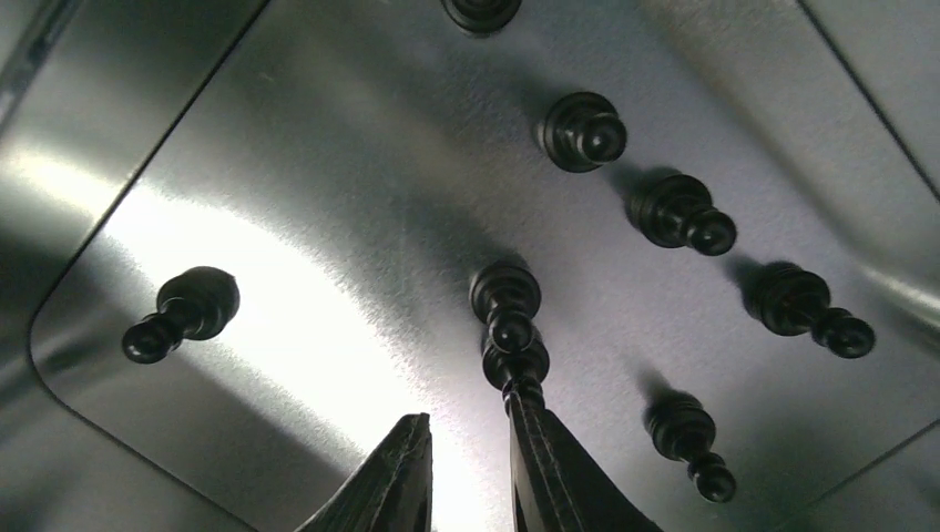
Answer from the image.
To grasp the pawn at x=197, y=298, the gripper must open about 1.3 centimeters.
The distance from the camera to the pawn at x=197, y=298 is 10.2 centimeters.
In the real world, the longest dimension of the pawn at x=197, y=298 is about 2.6 centimeters.
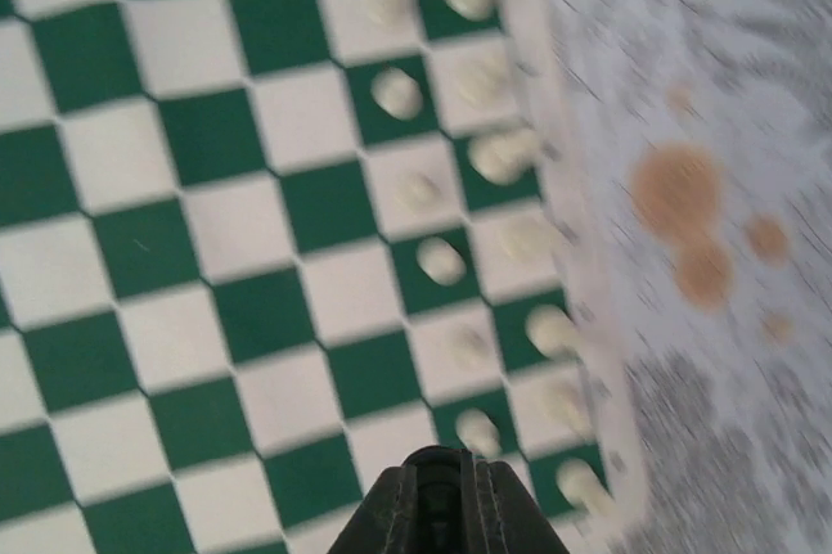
The distance from the camera to the board is 22.4 centimeters.
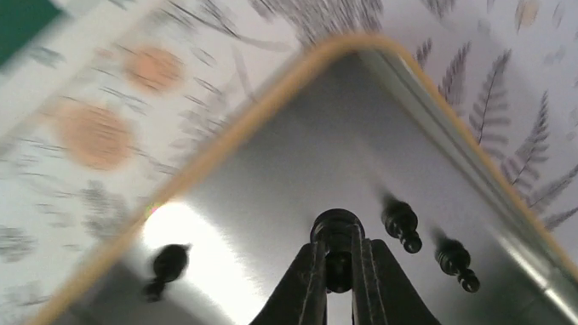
The distance from the camera to the black pawn at x=400, y=220 is 16.8 centimeters.
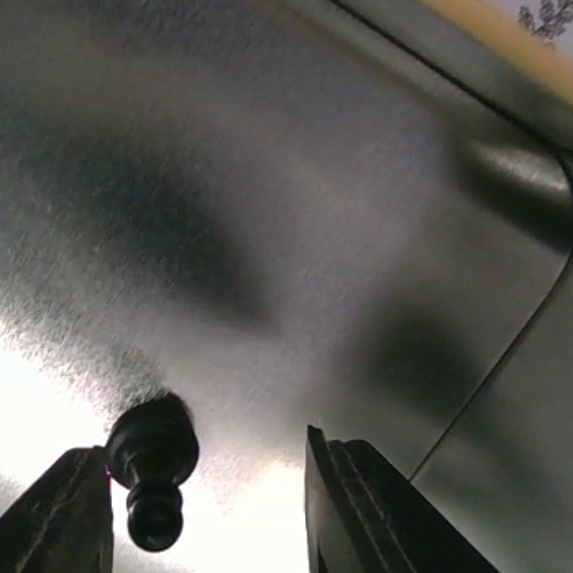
The distance from the camera to the black pawn is 11.5 centimeters.
